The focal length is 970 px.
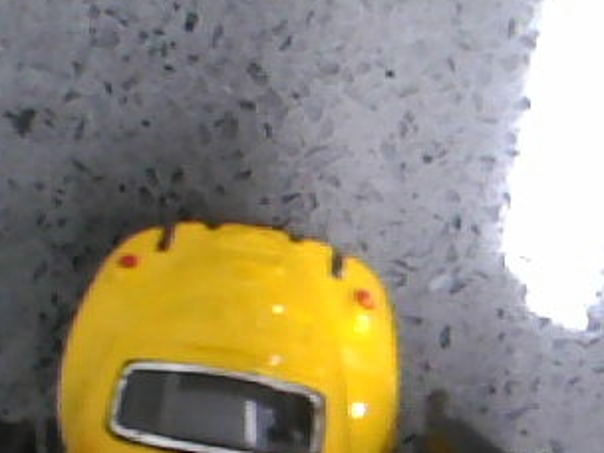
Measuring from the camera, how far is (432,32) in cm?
14.5

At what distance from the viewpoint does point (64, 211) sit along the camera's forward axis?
152mm

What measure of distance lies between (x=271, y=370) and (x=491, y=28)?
0.064 metres

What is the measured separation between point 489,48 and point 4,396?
3.66 inches

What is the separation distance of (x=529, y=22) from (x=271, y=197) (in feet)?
0.147

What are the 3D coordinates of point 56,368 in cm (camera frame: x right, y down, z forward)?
(-4.0, 2.3, 15.4)

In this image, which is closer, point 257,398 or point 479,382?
point 257,398

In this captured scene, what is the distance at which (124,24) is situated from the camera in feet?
0.485

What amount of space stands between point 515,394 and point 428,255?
2.5cm

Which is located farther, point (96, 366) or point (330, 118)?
point (330, 118)

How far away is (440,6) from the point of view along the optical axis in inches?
5.71

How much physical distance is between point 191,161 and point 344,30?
30 mm

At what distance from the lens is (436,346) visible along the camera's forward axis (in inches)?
5.91

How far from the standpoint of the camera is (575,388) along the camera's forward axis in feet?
0.491

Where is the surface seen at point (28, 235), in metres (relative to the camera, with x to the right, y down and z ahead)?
(-0.043, 0.001, 0.152)

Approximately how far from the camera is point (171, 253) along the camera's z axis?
0.405 ft

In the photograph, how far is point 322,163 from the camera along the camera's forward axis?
0.487 feet

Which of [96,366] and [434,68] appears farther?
[434,68]

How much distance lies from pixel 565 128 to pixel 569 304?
2.6cm

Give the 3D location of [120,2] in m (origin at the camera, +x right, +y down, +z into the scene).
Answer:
(-0.028, -0.034, 0.148)

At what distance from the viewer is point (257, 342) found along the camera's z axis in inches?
4.45
